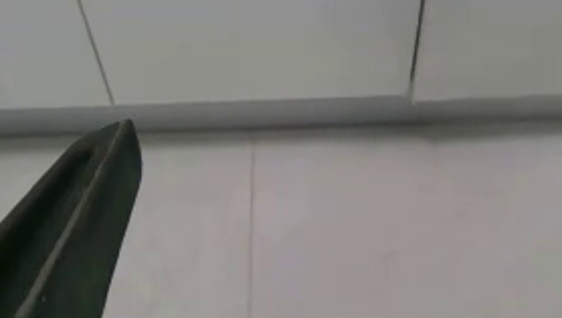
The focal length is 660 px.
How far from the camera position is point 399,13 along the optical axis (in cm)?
78.4

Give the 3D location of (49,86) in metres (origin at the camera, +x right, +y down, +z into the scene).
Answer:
(-0.289, -0.090, 0.852)

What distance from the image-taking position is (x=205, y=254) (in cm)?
84.7

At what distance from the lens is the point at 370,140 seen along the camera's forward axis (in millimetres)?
969

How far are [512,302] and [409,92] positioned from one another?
304 mm

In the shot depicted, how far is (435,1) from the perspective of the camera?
0.77 meters

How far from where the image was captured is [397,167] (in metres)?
0.94

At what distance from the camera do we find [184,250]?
852 millimetres

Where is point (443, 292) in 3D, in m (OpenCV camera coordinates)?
(0.200, 0.166, 0.802)

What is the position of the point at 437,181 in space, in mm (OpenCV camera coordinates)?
(220, 32, 920)

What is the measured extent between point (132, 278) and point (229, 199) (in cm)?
16.4

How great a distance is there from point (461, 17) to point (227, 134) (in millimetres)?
377

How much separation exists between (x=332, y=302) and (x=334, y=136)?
0.27 meters

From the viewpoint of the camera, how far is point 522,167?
0.94 meters

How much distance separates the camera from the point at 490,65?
85.1cm

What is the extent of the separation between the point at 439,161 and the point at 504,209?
4.60 inches

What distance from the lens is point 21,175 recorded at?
940 millimetres

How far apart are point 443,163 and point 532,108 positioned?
0.18 metres
